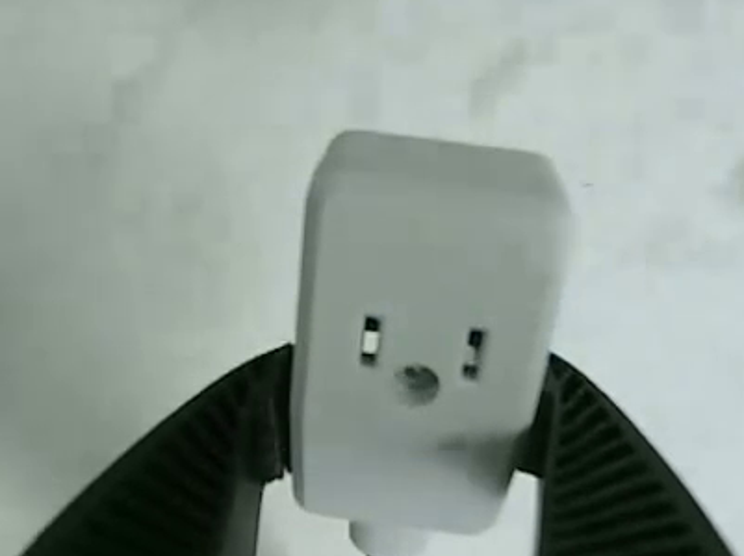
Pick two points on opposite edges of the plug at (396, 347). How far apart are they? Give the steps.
Actual size ≈ 3.3 cm
Opposite edges: (297, 336), (544, 365)
Size in the image = √((544 - 297)² + (365 - 336)²) = 249 px
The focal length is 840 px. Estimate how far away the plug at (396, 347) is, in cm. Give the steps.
Depth = focal length × actual size / size in the image = 840 × 3.3 / 249 = 11.1 cm
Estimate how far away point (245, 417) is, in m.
0.12
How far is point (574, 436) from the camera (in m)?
0.11
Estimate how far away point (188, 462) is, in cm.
10.5
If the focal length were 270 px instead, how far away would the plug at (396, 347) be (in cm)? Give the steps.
Depth = focal length × actual size / size in the image = 270 × 3.3 / 249 = 3.6 cm
